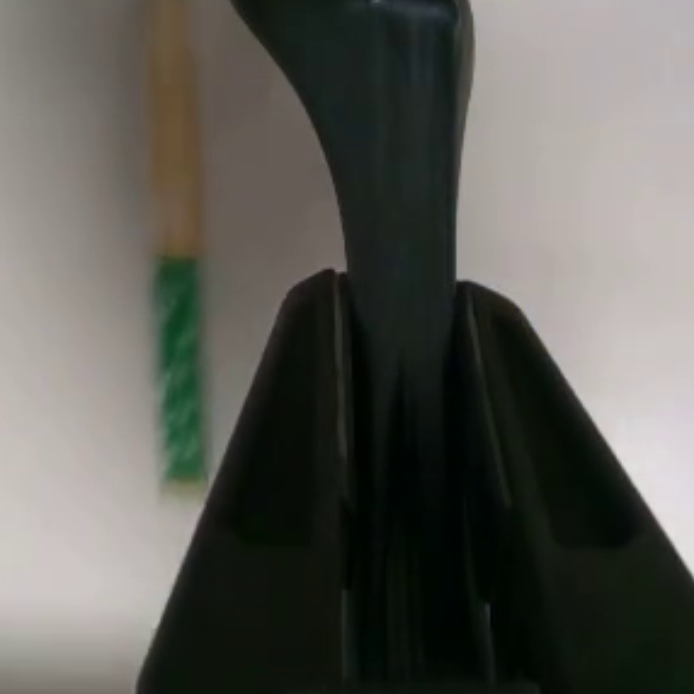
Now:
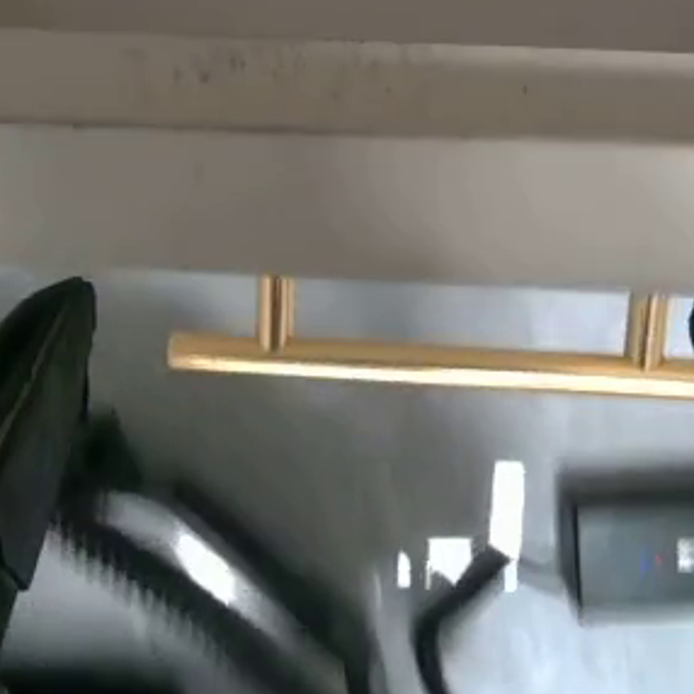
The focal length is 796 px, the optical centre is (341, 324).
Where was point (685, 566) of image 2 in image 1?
out of view
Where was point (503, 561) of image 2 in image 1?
out of view
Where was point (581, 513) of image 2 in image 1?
out of view
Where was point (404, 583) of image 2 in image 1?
out of view
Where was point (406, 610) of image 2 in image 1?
out of view
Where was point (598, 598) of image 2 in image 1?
out of view
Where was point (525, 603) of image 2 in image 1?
out of view
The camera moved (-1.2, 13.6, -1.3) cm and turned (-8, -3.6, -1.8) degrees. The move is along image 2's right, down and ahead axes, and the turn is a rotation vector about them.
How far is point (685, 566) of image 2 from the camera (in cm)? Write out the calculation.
In image 1: out of view, so can't triangulate
Estimated depth ≈ 63.5 cm
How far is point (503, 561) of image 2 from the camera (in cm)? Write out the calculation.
In image 1: out of view, so can't triangulate
Estimated depth ≈ 65.9 cm
